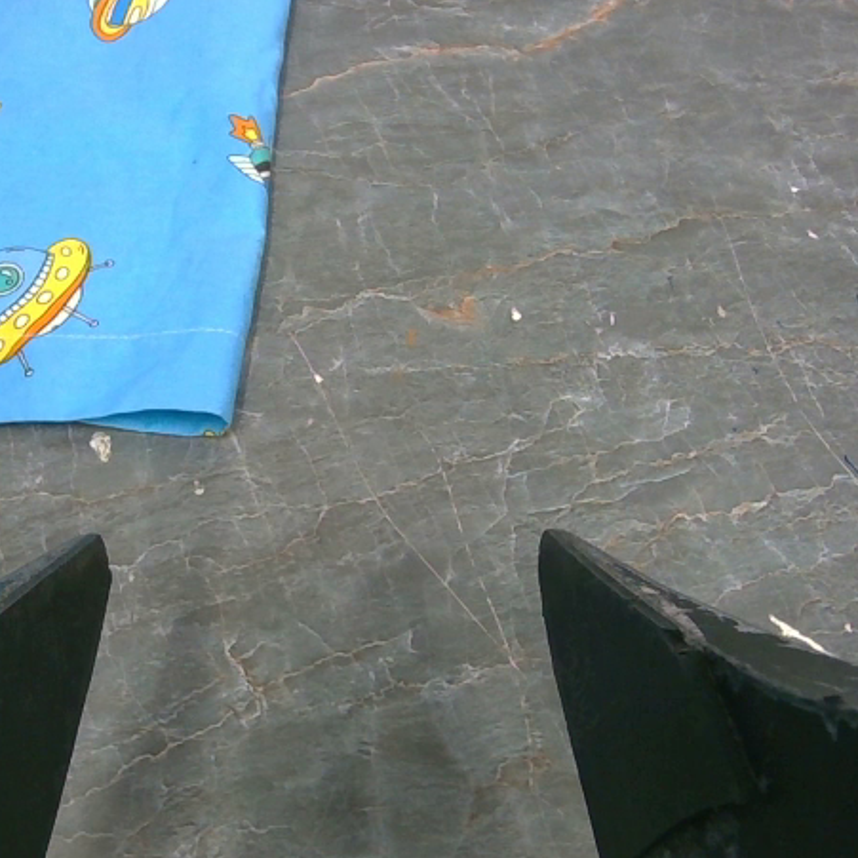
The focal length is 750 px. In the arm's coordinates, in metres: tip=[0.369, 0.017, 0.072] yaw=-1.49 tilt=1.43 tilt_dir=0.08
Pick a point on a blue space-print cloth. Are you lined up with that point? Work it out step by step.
Blue space-print cloth: at (10, 231)
Going straight down, the gripper lands at: (325, 639)
Error right in the picture ≈ -0.110 m
Error up in the picture ≈ 0.142 m
Picture right, in the arm's axes = (cos(yaw), sin(yaw)) = (cos(-1.49), sin(-1.49)) = (0.081, -0.997)
Picture up, in the arm's axes = (-sin(yaw), cos(yaw)) = (0.997, 0.081)
Move = error right * picture right + error up * picture up = -0.110 * (0.081, -0.997) + 0.142 * (0.997, 0.081) = (0.133, 0.121) m
Goal = tip + move = (0.369, 0.017) + (0.133, 0.121) = (0.502, 0.138) m
Distance to move = sqrt(0.133^2 + 0.121^2) = 0.180 m
Lined up (within 0.02 m)? 0.180 >= 0.02, so no
